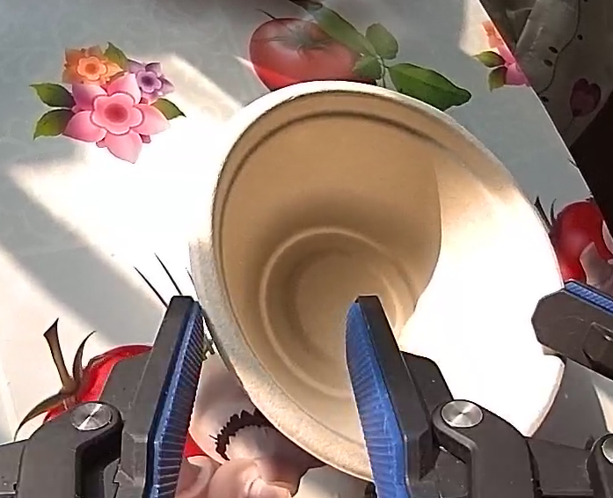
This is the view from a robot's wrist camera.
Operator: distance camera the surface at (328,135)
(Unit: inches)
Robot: It's about 6.9 inches away.
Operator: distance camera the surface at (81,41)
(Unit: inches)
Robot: It's about 7.8 inches away.
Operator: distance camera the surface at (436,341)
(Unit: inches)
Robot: It's about 7.6 inches away.
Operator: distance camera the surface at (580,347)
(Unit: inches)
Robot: It's about 6.0 inches away.
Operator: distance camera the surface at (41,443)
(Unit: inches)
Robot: It's about 2.8 inches away.
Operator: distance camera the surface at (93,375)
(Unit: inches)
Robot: It's about 6.0 inches away.
